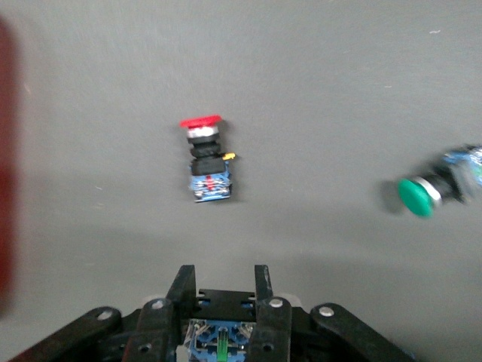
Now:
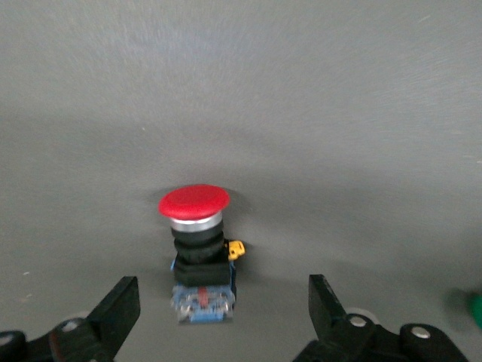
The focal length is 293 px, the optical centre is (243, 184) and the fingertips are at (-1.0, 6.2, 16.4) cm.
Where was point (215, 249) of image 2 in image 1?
[214, 149]
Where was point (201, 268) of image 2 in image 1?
[206, 161]
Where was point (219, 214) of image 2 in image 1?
[216, 128]
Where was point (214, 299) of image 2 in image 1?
[216, 184]
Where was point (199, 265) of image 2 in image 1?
[205, 159]
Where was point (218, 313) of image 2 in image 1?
[220, 193]
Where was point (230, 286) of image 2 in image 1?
[226, 175]
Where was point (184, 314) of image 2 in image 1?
[199, 195]
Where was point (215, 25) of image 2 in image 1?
[207, 17]
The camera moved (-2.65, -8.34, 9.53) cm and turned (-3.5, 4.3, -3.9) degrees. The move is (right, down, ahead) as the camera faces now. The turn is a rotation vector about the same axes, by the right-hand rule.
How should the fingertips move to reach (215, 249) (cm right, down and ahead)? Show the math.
In image 1: (214, 149)
Lens distortion: small
Without the rotation = (214, 149) rotated by (3.5, -4.3, 3.9) degrees = (194, 128)
Disparity in y = 128 - 249 = -121 px
Pixels from centre = 128 - 184 = -56 px
Depth = (focal length * move down - pixels from centre * move ahead) / disparity = (293 * (-8.34) - (-56) * 9.53) / (-121) = (-2443.62 - (-533.68)) / (-121) = -1909.94 / (-121) = 15.8 cm
Right of the camera = (x - centre x) * depth / focal length = (215 - 243) * 15.8 / 293 = -1.5 cm
Down from the camera = (y - centre y) * depth / focal length = (249 - 184) * 15.8 / 293 = 3.5 cm
From the fingertips = (right, down, depth) - fingertips = (-1.5, 3.5, 15.8) - (-1.0, 6.2, 16.4) = (-0.5, -2.7, -0.6) cm
Between the fingers? no
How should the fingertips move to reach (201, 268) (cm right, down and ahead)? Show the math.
In image 1: (206, 161)
Lens distortion: small
Without the rotation = (206, 161) rotated by (3.5, -4.3, 3.9) degrees = (185, 139)
Disparity in y = 139 - 268 = -129 px
Pixels from centre = 139 - 184 = -45 px
Depth = (focal length * move down - pixels from centre * move ahead) / disparity = (293 * (-8.34) - (-45) * 9.53) / (-129) = (-2443.62 - (-428.85)) / (-129) = -2014.77 / (-129) = 15.6 cm
Right of the camera = (x - centre x) * depth / focal length = (201 - 243) * 15.6 / 293 = -2.2 cm
Down from the camera = (y - centre y) * depth / focal length = (268 - 184) * 15.6 / 293 = 4.5 cm
From the fingertips = (right, down, depth) - fingertips = (-2.2, 4.5, 15.6) - (-1.0, 6.2, 16.4) = (-1.2, -1.7, -0.8) cm
Between the fingers? no
